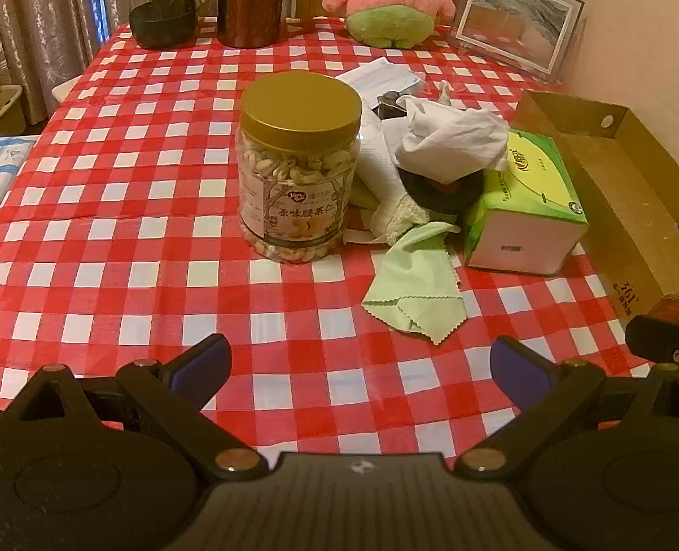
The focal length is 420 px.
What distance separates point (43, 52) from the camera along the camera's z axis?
134.7 cm

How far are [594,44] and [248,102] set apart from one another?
64.6 centimetres

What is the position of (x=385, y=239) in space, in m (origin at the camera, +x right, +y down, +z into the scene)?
(0.040, -0.031, 0.373)

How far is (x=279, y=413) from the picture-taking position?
29.0 cm

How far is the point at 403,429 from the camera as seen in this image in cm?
28.6

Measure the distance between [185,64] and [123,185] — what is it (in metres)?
0.282

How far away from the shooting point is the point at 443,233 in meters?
0.385

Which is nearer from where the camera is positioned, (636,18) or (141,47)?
(636,18)

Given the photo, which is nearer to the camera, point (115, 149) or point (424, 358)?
point (424, 358)

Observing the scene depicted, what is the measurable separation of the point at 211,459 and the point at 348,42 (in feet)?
2.400

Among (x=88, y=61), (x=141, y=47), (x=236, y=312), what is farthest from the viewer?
(x=88, y=61)

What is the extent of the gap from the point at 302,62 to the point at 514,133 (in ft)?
1.216

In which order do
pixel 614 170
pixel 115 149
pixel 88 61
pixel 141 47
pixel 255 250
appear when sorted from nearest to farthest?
pixel 255 250
pixel 115 149
pixel 614 170
pixel 141 47
pixel 88 61

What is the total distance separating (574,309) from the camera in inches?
14.06

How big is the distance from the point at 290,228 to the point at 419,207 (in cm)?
11.3

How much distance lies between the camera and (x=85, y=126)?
1.518 feet

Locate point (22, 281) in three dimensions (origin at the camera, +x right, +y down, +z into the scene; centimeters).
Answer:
(-30.4, 1.4, 32.1)

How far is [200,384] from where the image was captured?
0.116 meters

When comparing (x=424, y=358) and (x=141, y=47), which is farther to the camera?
(x=141, y=47)

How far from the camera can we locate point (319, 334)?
0.333 metres

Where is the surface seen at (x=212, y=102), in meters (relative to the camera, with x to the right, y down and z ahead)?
(-0.172, -0.227, 0.511)

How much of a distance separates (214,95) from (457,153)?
37.7cm

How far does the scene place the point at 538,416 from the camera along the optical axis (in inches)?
2.77
